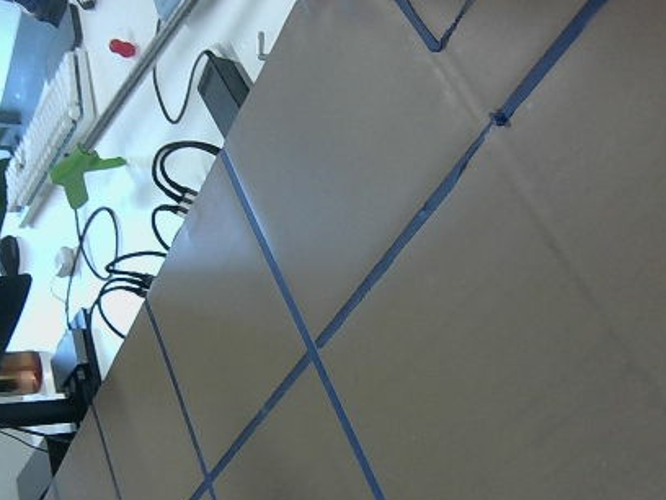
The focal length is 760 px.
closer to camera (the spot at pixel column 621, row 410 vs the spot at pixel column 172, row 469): The spot at pixel column 621, row 410.
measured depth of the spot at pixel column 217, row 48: 35.0 in.
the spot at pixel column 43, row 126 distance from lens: 52.7 in.
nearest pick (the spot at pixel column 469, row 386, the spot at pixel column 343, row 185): The spot at pixel column 469, row 386.
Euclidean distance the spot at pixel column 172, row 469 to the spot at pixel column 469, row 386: 18.4 in.
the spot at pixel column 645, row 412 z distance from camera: 15.6 in.
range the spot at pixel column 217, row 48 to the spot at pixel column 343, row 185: 14.7 in.
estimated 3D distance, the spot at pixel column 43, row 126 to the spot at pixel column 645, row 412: 47.1 in.
